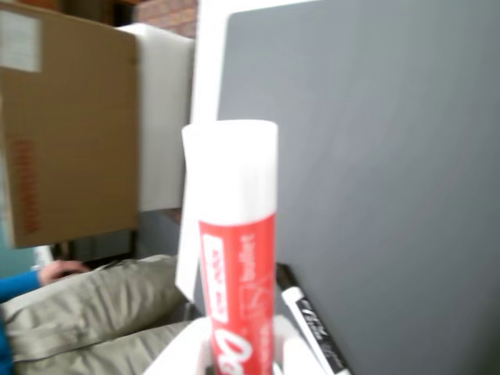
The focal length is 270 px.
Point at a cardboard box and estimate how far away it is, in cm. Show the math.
Pixel: (68, 68)
Opposite edges: (68, 16), (71, 238)
Span in the image = sqrt((71 - 68)^2 + (238 - 16)^2) = 222 px
Real span ≈ 45.5 cm
Depth = focal length * real span / span in the image = 270 * 45.5 / 222 = 55.3 cm
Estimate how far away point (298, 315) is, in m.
0.273
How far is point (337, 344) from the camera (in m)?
0.248
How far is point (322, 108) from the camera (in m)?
0.233
